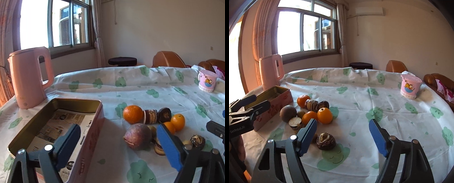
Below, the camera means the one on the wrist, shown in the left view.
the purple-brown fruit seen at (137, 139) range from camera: 0.5 ft
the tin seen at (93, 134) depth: 0.6 ft
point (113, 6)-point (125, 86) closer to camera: point (125, 86)
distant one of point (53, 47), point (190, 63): point (190, 63)
